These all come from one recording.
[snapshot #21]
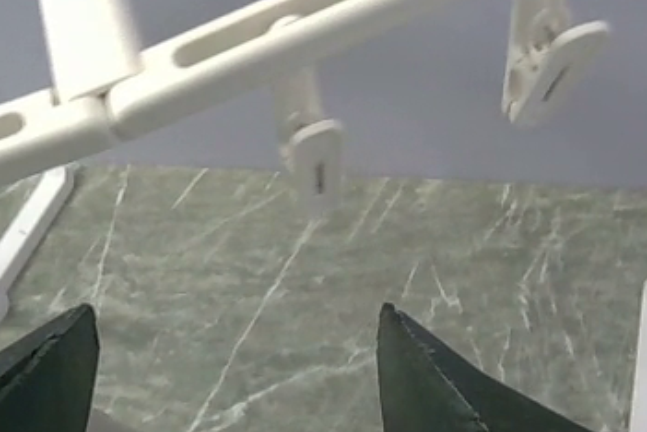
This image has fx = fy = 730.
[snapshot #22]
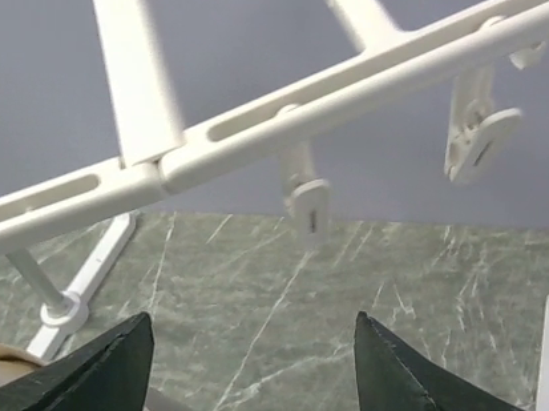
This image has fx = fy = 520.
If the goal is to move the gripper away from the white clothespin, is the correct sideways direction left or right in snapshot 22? Left
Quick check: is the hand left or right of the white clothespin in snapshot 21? Left
